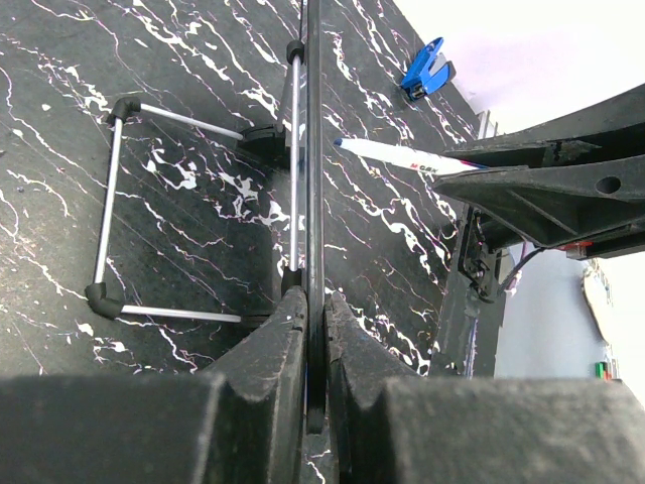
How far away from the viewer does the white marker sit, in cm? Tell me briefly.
The white marker has a depth from the camera of 22.3 centimeters.
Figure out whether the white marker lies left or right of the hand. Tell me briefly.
The side of the gripper that the white marker is on is the right.
